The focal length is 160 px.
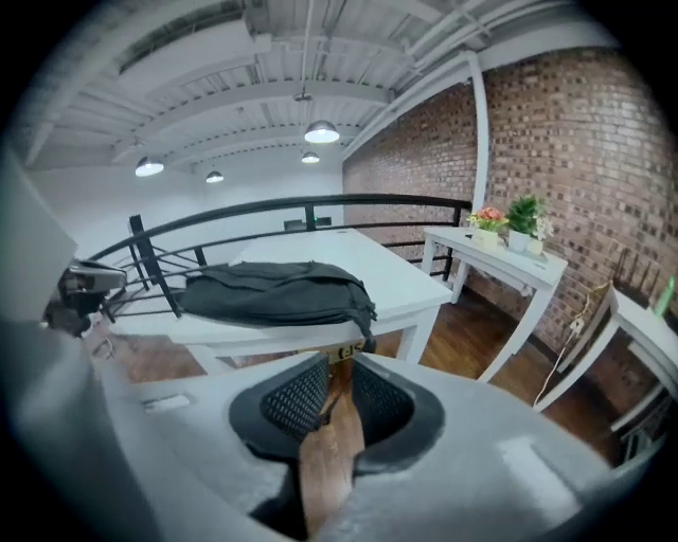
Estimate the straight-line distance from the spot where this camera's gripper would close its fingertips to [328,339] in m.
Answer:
0.182

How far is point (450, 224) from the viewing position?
54.85 inches

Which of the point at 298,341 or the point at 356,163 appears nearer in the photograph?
the point at 298,341

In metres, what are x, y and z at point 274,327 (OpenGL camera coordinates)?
(-0.110, -0.091, -0.245)

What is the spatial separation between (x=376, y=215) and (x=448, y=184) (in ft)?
6.933

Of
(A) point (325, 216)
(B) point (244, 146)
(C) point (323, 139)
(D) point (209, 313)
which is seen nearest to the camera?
(D) point (209, 313)

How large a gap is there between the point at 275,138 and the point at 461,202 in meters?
4.504

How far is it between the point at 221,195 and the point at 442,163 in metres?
6.577

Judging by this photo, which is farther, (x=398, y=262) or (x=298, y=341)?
(x=398, y=262)

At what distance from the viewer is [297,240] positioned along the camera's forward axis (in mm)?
782

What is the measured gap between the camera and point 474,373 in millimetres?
753

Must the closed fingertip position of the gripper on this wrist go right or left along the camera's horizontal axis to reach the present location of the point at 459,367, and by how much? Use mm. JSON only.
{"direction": "right", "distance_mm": 771}

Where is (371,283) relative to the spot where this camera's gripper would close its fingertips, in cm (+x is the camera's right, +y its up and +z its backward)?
(7.5, 2.8, -26.2)

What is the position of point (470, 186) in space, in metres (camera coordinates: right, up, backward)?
(1.338, 0.889, -1.279)

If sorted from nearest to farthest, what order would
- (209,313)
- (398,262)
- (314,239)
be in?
(209,313) → (398,262) → (314,239)

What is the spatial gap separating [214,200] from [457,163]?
6.959 meters

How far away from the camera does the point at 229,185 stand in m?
4.645

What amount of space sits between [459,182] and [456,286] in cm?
114.8

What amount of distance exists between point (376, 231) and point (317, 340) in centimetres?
373.2

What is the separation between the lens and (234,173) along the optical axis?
14.808ft

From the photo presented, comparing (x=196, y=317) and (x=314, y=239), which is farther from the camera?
(x=314, y=239)

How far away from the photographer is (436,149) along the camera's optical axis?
1.554 meters

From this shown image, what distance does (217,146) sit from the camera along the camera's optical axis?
2892mm

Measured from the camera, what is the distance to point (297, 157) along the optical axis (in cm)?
495.9

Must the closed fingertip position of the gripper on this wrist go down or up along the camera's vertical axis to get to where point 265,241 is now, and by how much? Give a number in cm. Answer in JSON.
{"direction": "up", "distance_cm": 21.6}

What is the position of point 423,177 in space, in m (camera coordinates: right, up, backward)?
(1.154, 1.353, -1.940)

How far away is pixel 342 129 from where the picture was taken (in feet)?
11.731
